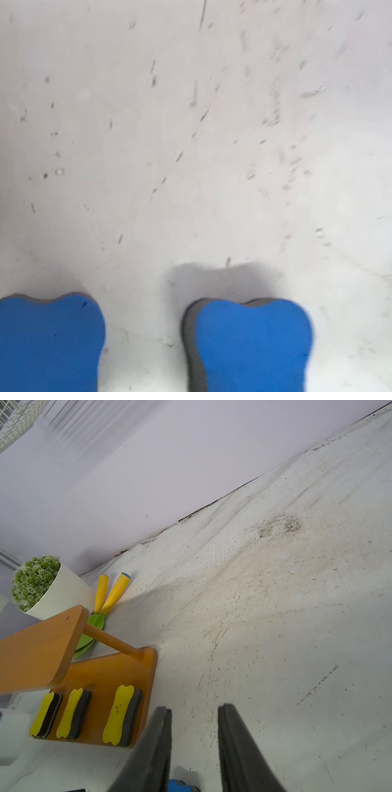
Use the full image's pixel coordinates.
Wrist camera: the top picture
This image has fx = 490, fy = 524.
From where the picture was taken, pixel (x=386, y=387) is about 18.8 centimeters away.
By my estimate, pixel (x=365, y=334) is 18.8 centimeters from the camera.
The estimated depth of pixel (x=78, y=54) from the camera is 17.6 centimeters.
